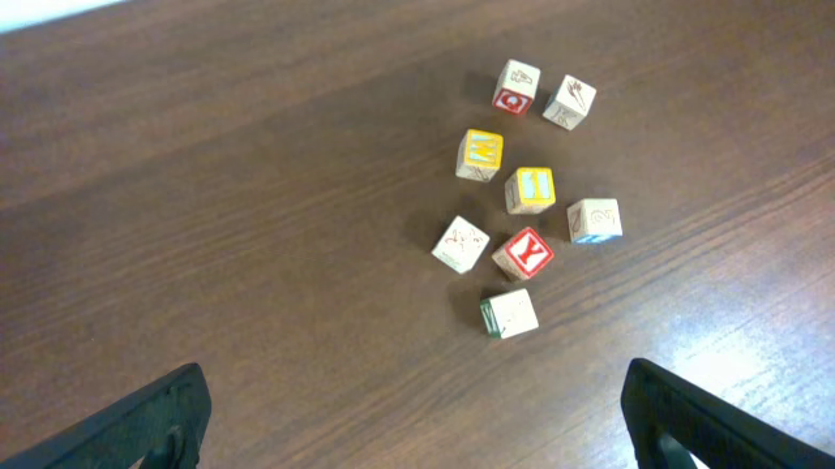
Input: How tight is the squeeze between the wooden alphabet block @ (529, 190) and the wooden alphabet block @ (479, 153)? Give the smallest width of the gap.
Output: roughly 1.3 centimetres
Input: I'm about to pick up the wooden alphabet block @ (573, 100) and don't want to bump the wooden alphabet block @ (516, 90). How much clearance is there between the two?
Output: roughly 1.6 centimetres
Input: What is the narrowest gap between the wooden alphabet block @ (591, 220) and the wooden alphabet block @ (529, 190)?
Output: roughly 2.4 centimetres
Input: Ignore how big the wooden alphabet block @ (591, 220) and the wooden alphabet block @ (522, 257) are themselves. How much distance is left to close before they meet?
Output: roughly 3.6 centimetres
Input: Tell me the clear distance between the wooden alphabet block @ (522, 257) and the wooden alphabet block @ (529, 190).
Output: roughly 2.0 centimetres
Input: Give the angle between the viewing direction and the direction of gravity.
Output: roughly 16°
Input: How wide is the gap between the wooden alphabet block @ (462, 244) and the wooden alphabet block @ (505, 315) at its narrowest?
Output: roughly 2.6 centimetres
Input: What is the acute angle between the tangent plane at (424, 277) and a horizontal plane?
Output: roughly 0°
